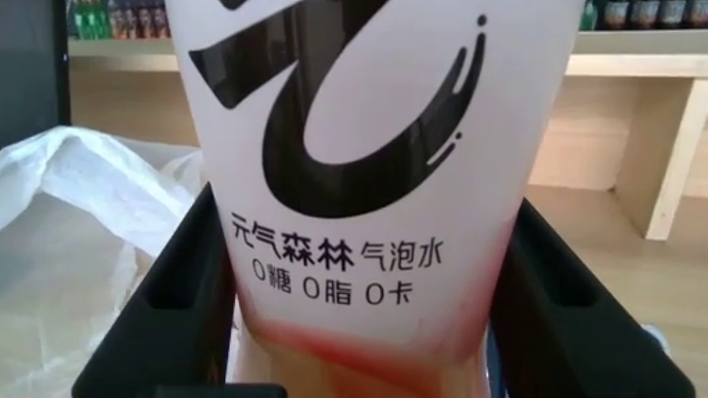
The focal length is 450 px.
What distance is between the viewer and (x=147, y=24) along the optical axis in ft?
6.544

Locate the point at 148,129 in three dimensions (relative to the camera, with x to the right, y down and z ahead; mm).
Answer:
(-303, -103, 639)

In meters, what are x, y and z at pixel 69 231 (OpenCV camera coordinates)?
(-0.231, 0.027, 0.349)

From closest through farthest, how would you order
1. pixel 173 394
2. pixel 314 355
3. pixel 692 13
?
pixel 173 394, pixel 314 355, pixel 692 13

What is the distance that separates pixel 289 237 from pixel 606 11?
6.313 ft

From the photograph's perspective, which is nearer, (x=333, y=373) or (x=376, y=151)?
(x=376, y=151)

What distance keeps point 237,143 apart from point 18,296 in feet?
1.113

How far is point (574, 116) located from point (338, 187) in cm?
52.5

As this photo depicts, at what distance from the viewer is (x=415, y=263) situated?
2.87 inches

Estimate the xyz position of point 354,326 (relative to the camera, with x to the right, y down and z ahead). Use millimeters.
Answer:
(0, 23, 80)

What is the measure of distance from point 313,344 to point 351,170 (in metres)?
0.038

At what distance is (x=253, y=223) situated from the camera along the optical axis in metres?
0.074

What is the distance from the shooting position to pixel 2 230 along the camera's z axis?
12.65 inches

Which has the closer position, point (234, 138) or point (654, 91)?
point (234, 138)

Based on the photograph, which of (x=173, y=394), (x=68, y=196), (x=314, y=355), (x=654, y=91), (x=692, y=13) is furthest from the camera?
(x=692, y=13)

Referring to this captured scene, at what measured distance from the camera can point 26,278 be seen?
0.320 metres

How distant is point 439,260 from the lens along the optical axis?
7.4cm

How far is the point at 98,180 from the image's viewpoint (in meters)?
0.338

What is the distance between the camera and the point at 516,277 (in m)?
0.091

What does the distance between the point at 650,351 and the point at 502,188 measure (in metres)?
0.033

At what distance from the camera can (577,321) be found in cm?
7.8

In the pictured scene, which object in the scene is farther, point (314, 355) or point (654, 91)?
point (654, 91)
